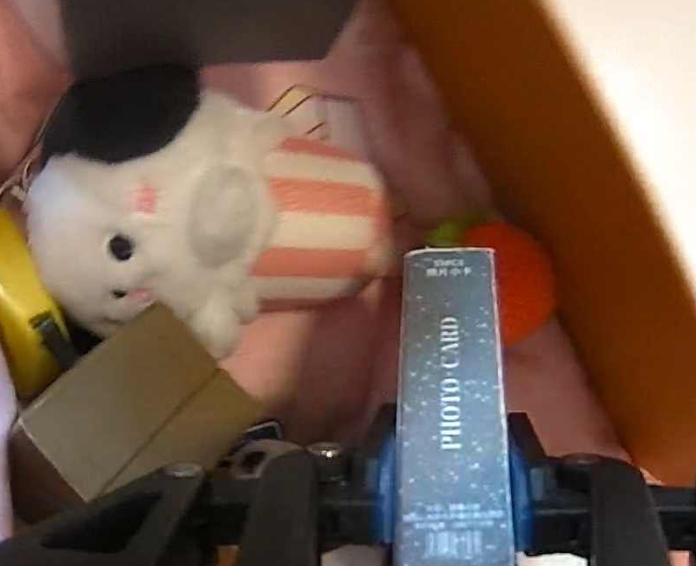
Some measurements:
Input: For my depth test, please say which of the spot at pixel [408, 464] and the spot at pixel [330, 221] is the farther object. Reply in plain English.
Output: From the camera's viewpoint, the farther of the spot at pixel [408, 464] and the spot at pixel [330, 221] is the spot at pixel [330, 221].
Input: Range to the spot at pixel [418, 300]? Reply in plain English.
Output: The depth of the spot at pixel [418, 300] is 13.8 centimeters.
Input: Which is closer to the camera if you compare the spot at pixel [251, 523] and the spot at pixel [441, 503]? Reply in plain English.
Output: Between the spot at pixel [251, 523] and the spot at pixel [441, 503], the one closer to the camera is the spot at pixel [251, 523].
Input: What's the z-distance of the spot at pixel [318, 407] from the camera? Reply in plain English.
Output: The distance from the camera to the spot at pixel [318, 407] is 22.9 centimeters.
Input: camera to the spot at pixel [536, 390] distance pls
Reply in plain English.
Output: The range from the camera to the spot at pixel [536, 390] is 23.4 centimeters.
